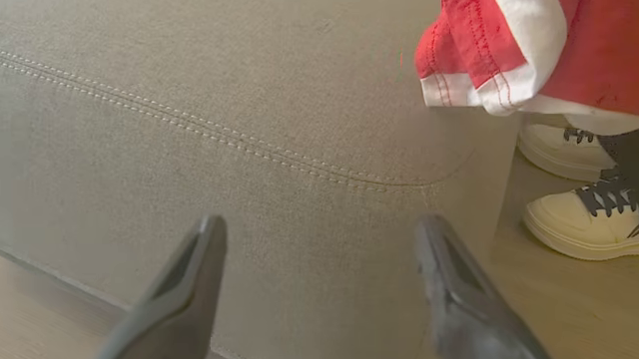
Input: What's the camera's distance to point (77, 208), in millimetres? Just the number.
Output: 415
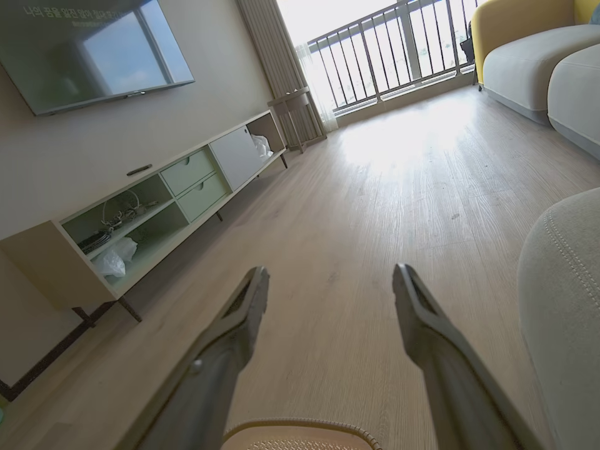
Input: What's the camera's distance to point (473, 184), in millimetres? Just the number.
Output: 1200
